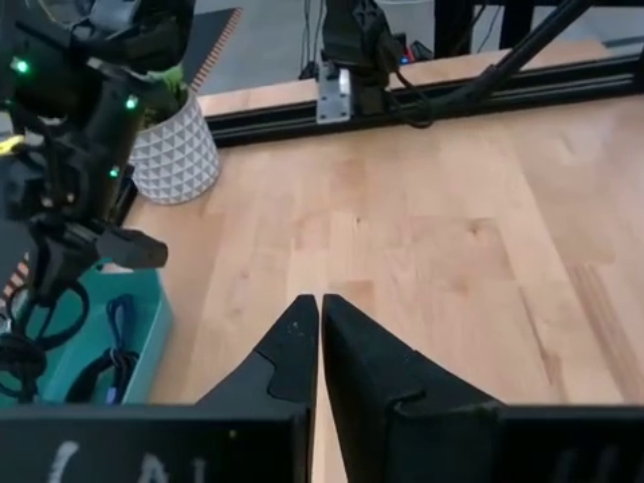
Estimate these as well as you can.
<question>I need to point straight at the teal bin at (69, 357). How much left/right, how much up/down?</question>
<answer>Left 23.9 centimeters, down 22.1 centimeters.</answer>
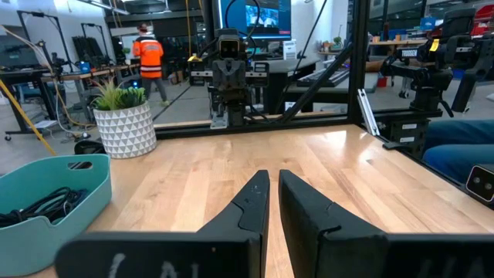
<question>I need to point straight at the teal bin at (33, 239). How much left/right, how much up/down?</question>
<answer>Left 25.5 centimeters, down 14.5 centimeters.</answer>
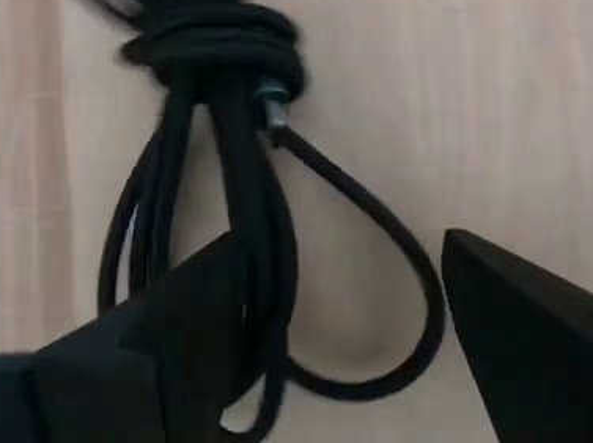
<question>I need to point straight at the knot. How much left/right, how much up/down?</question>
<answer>Left 2.7 centimeters, up 4.2 centimeters.</answer>
